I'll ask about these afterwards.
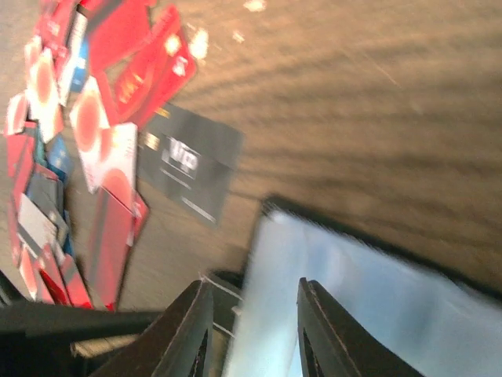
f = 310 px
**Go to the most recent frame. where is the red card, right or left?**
Left.

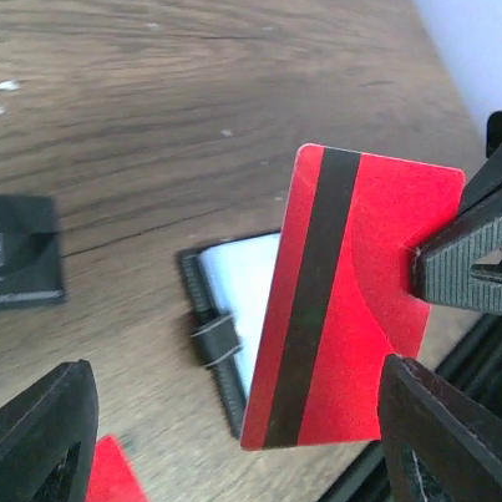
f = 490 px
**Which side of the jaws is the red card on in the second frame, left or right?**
Right.

